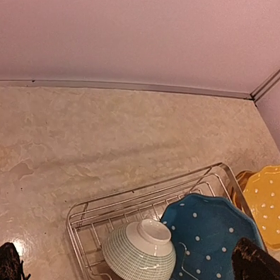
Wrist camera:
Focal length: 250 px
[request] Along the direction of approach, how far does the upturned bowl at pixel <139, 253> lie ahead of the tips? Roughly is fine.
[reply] 13 cm
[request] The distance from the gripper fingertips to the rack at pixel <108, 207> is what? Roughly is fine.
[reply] 34 cm
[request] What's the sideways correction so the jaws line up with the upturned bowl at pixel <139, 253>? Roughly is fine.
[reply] 2 cm right
